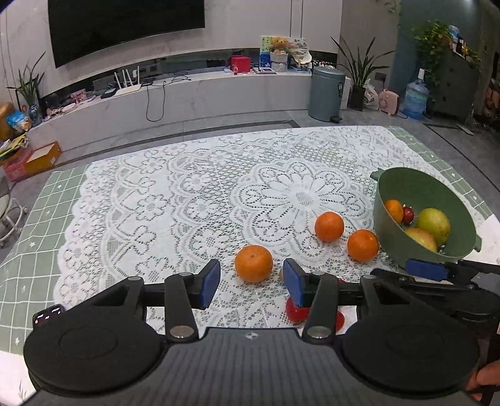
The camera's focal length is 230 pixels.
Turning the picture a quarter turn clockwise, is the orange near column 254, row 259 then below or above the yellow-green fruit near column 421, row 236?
Above.
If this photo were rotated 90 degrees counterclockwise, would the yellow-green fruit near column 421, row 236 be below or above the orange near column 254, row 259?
Above.
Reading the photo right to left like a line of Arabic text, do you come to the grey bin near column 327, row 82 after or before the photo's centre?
Before.
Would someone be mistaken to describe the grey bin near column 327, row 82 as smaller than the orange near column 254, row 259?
Yes.
